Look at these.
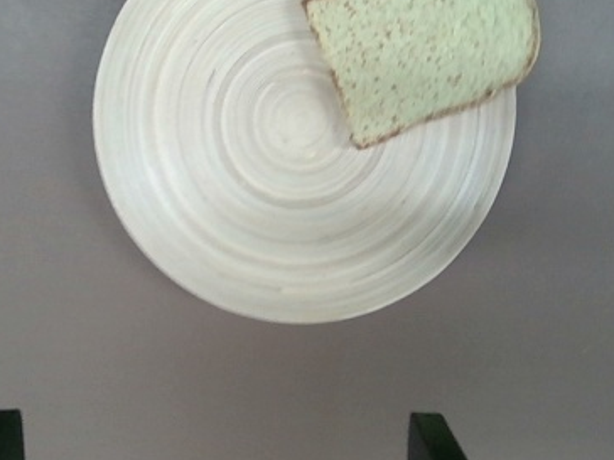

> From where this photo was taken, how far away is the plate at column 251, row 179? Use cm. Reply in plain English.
From the viewpoint of this photo, the plate at column 251, row 179 is 49.9 cm away.
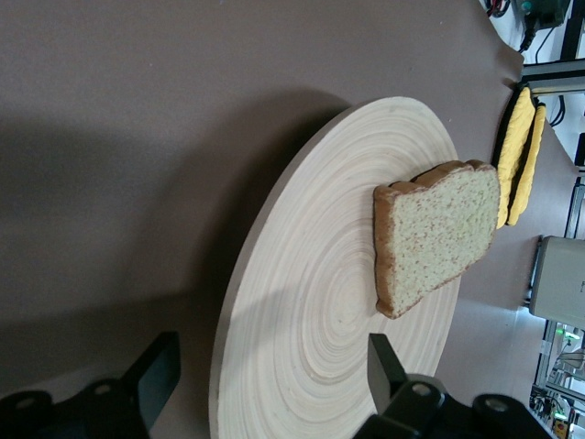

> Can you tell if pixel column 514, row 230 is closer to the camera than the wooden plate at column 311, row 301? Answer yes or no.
No.
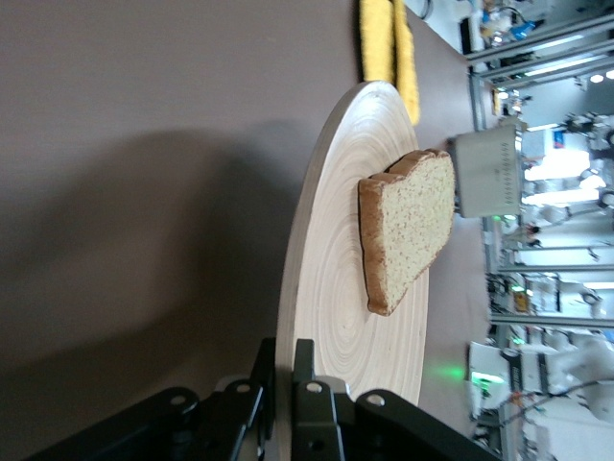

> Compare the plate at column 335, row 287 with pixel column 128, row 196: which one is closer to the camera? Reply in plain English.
The nearer to the camera, of the plate at column 335, row 287 and pixel column 128, row 196, is pixel column 128, row 196.
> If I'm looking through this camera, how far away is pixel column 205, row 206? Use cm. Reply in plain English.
The z-distance from the camera to pixel column 205, row 206 is 24.5 cm.
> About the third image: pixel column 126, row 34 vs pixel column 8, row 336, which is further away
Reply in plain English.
Measured from the camera, the farther of pixel column 126, row 34 and pixel column 8, row 336 is pixel column 126, row 34.
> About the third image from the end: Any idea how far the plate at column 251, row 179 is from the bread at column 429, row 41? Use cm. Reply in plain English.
Between the plate at column 251, row 179 and the bread at column 429, row 41, the distance is 16.2 cm.
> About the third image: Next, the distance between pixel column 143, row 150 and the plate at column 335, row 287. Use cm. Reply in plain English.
A string stretched from pixel column 143, row 150 to the plate at column 335, row 287 would measure 13.5 cm.
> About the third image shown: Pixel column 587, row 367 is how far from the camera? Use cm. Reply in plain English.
Pixel column 587, row 367 is at a depth of 101.3 cm.
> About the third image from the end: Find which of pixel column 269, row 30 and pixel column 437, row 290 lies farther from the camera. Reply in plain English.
Measured from the camera, the farther of pixel column 269, row 30 and pixel column 437, row 290 is pixel column 437, row 290.
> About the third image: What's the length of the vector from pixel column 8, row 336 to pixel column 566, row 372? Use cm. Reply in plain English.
The straight-line distance between pixel column 8, row 336 and pixel column 566, row 372 is 127.6 cm.
